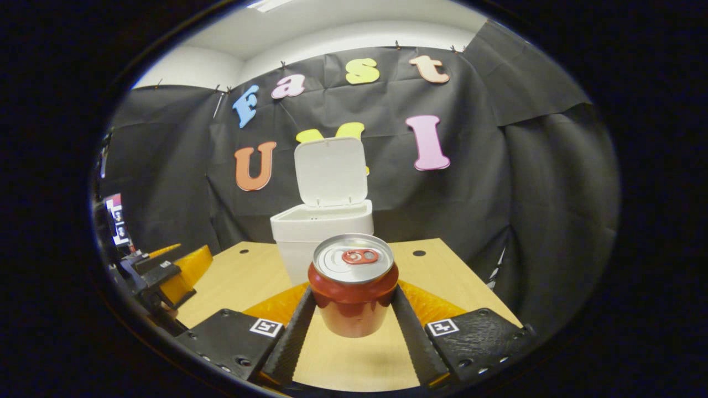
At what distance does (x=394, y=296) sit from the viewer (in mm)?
114

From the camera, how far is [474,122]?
626 mm

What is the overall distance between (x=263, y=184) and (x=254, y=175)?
0.318ft

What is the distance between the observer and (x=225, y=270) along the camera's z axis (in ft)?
1.809

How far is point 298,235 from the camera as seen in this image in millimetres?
300

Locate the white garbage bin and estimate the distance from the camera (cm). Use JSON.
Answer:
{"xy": [321, 232], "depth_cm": 29.5}

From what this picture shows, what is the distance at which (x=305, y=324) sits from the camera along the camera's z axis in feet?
0.271

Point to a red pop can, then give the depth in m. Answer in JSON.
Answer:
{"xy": [354, 290], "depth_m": 0.093}

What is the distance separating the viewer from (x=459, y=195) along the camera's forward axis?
0.718 metres

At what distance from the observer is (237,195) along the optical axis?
909mm

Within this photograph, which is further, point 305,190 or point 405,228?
point 405,228

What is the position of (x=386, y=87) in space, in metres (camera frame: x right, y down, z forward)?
(0.155, -0.697, 0.718)

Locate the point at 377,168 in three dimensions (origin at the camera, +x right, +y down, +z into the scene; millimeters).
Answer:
(94, -189, 780)

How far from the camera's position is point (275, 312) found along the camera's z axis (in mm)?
78

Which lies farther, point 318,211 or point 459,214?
point 459,214

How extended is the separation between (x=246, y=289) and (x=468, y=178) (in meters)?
1.038

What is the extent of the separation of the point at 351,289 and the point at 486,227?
89.4 centimetres

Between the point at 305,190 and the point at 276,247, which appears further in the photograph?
the point at 276,247

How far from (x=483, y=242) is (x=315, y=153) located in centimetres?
89.2
